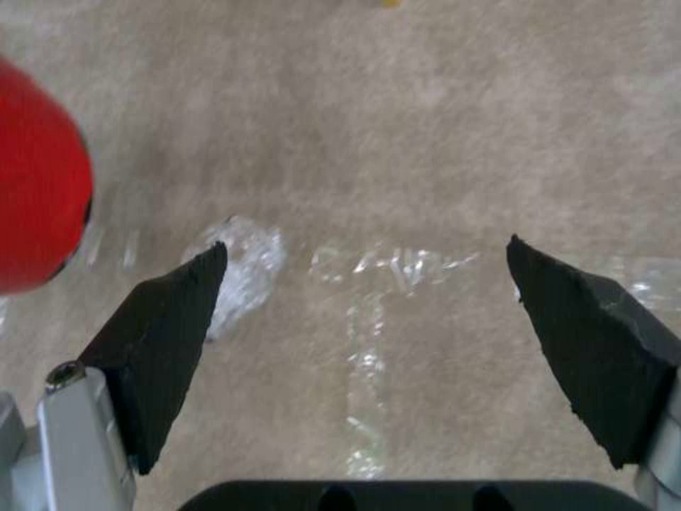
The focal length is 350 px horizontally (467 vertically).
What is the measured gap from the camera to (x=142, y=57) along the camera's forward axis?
1.804 feet

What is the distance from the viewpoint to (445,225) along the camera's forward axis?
1.316 ft

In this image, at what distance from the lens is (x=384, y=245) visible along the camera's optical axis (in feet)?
1.345

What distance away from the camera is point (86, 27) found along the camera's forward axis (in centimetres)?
58.8

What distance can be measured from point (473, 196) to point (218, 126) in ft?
1.155

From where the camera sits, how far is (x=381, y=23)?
478mm

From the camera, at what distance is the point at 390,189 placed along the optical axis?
0.423 m

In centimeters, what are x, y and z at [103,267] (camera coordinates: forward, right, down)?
(48.3, -33.5, 1.3)

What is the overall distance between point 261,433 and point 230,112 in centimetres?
33.0

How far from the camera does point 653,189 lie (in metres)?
0.366

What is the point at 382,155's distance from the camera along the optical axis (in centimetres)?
43.5

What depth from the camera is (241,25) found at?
0.525m

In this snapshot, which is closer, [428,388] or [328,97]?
[428,388]

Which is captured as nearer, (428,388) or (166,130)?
(428,388)

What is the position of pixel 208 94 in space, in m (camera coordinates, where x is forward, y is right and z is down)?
(0.510, -0.198, -0.178)

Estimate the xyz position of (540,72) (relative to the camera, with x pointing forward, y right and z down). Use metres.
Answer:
(0.418, 0.239, -0.165)

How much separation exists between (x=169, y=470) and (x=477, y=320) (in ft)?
1.236

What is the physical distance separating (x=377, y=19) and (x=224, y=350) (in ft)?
1.277

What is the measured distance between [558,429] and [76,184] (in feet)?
1.660

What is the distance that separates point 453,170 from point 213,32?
15.68 inches
